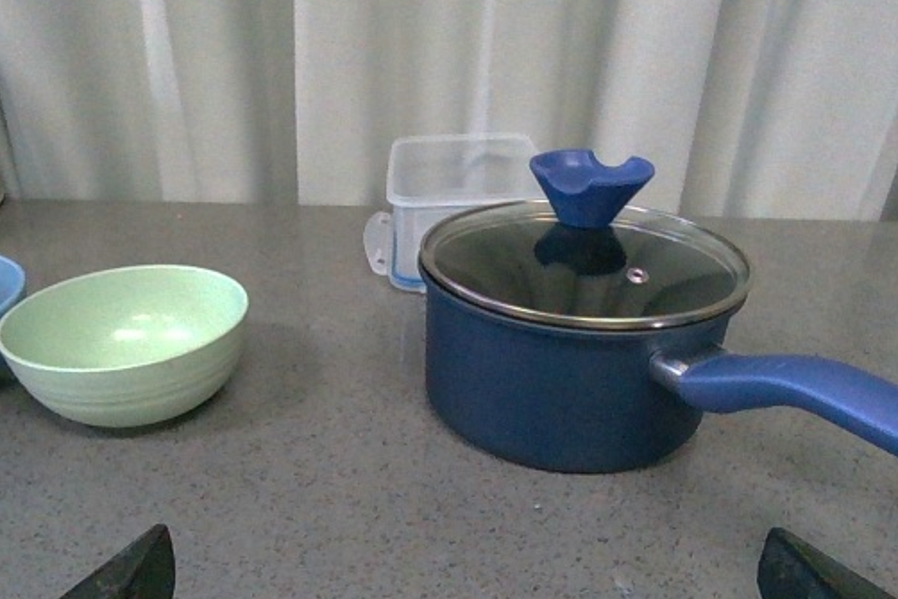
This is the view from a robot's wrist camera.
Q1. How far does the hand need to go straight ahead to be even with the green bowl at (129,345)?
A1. That'd be 0.33 m.

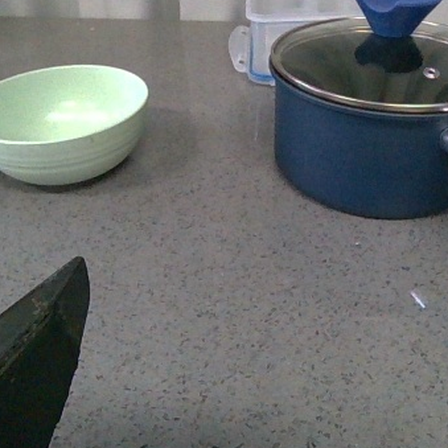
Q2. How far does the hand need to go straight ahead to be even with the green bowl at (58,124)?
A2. That'd be 0.33 m.

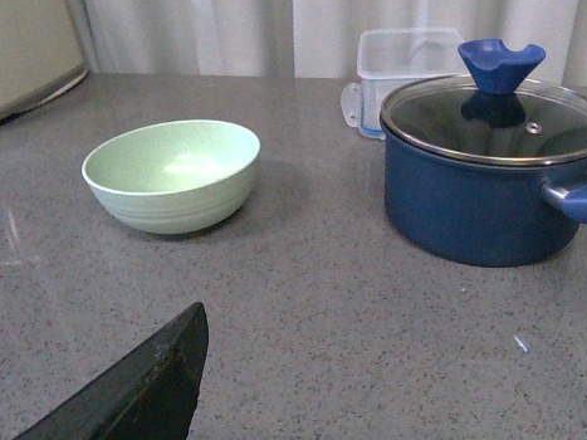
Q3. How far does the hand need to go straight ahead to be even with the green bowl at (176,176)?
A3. That'd be 0.33 m.

